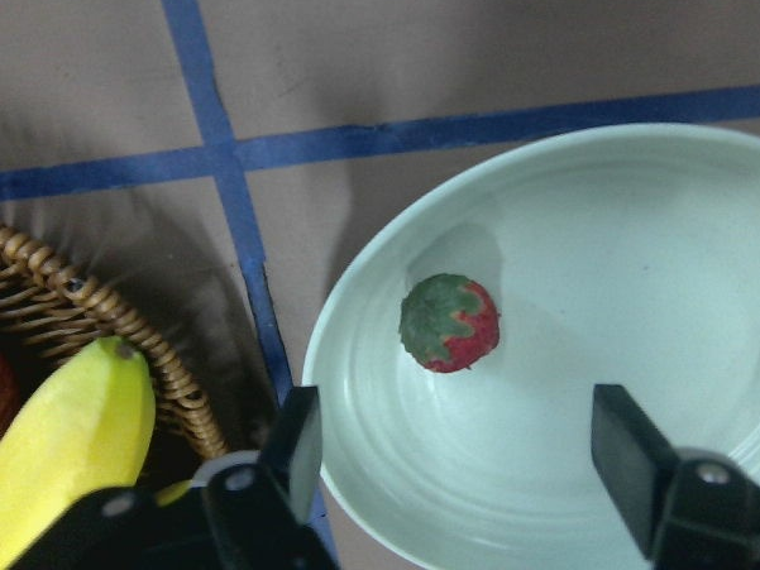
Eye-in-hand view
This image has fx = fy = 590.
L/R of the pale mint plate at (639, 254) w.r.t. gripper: Right
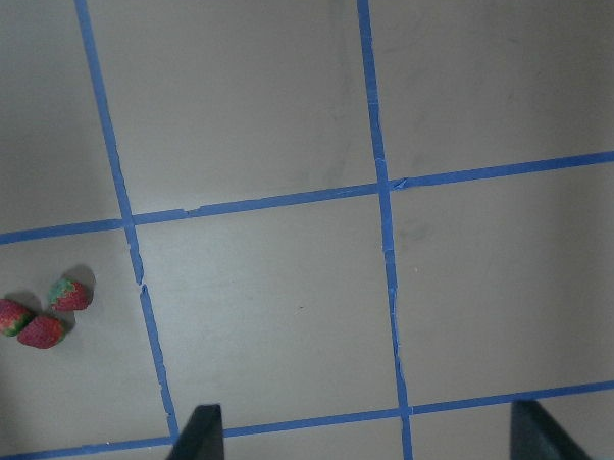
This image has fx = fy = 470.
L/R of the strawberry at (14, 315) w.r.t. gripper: Left
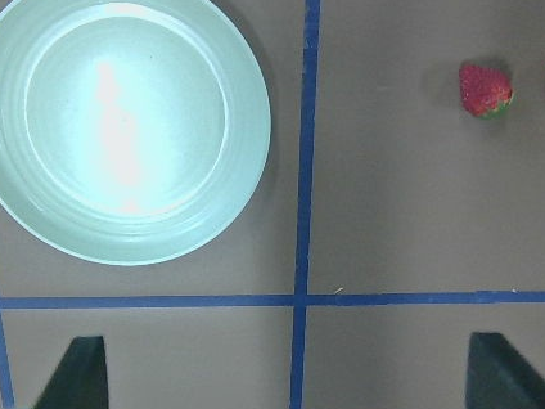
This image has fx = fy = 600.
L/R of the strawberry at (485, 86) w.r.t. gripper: Right
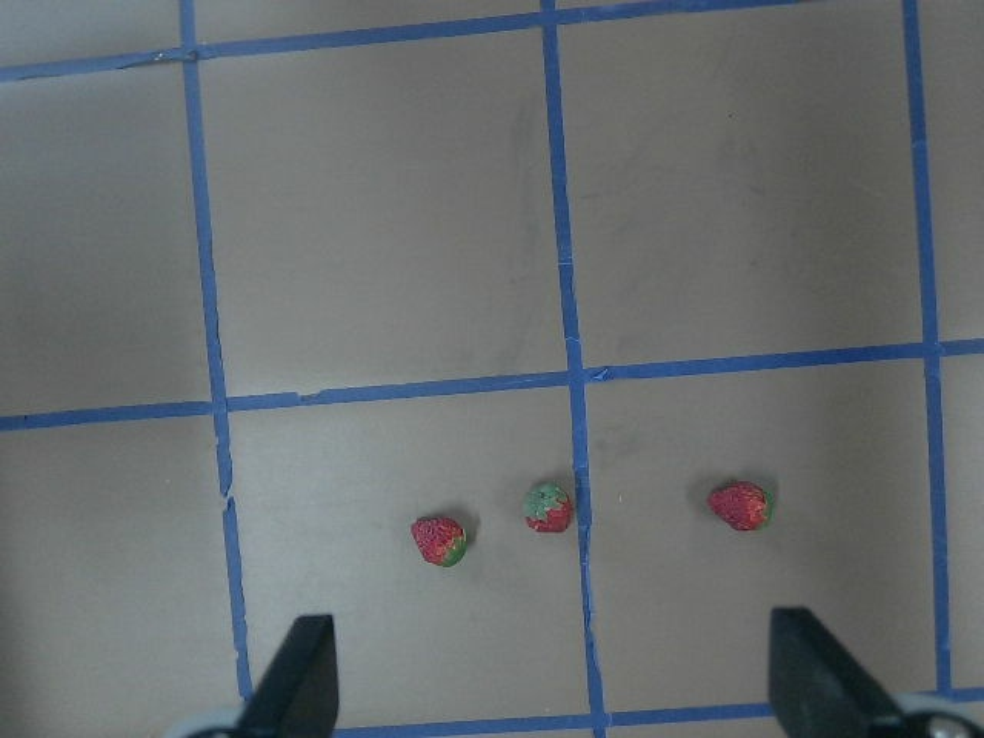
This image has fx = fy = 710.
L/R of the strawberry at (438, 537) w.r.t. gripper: Left
